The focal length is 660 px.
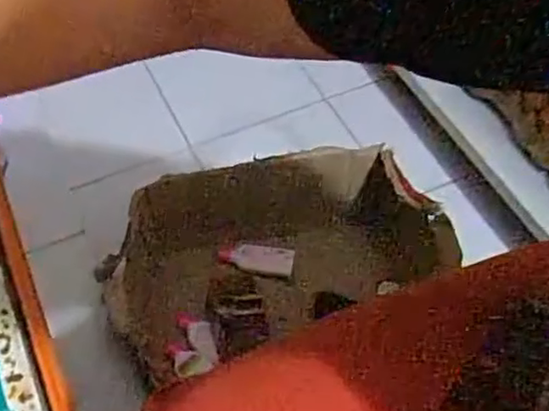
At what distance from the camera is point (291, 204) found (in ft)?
3.355

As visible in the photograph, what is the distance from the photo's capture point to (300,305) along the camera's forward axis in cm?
100.9

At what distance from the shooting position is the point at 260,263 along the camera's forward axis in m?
1.081

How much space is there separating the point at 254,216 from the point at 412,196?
0.778 ft

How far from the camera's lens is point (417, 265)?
39.68 inches

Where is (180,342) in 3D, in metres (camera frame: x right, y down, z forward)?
(-0.145, 0.212, 0.992)

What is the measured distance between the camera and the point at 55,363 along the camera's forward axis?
2.100 ft

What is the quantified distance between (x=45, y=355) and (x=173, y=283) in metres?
0.352

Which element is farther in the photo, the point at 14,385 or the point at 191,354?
the point at 191,354

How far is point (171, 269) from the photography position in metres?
0.984

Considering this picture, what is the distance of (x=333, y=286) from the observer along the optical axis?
3.345ft

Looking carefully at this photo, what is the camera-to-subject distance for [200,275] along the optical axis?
0.996 metres

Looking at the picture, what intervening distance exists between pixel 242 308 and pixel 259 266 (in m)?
0.116

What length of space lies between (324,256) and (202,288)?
19.7cm

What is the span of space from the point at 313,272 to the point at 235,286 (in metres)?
0.125

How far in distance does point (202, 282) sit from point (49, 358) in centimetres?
37.4

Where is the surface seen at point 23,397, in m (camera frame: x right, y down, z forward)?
(-0.239, 0.182, 0.606)

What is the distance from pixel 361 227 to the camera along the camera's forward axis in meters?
1.033

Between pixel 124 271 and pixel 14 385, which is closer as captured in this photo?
pixel 14 385

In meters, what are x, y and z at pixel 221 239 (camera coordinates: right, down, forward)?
(-0.082, 0.053, 1.005)
